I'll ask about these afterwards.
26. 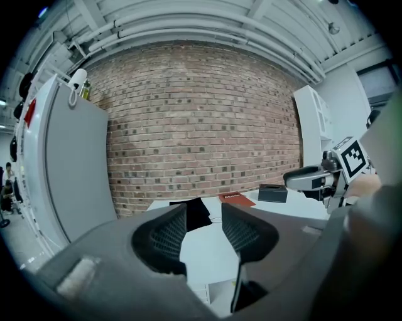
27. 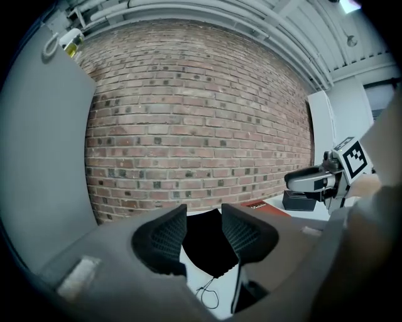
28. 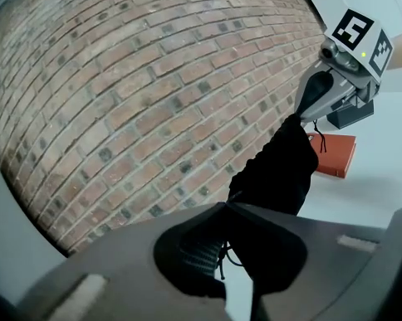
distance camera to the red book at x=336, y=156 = 25.4 cm
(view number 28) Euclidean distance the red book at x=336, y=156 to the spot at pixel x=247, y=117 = 33.5 cm
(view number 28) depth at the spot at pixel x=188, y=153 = 40.0 cm
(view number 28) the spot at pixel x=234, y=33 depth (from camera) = 32.1 cm
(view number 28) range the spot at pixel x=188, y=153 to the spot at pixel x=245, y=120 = 23.8 cm
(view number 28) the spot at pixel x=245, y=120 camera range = 42.5 cm
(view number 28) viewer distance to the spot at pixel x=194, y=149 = 40.2 cm
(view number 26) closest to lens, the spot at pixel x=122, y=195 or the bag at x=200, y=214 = the bag at x=200, y=214
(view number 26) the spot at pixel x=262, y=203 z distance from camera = 57.3 cm
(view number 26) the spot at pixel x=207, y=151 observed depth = 75.5 cm
